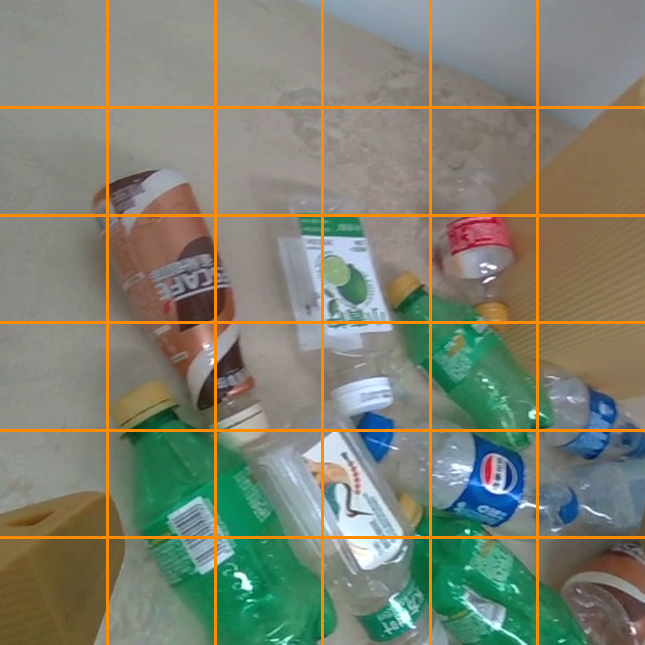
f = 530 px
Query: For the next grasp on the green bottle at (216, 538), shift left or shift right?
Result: left
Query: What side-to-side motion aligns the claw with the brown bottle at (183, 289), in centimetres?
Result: left by 10.5 cm
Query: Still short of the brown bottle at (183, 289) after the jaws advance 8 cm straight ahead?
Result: yes
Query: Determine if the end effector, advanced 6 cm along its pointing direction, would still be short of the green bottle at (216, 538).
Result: yes
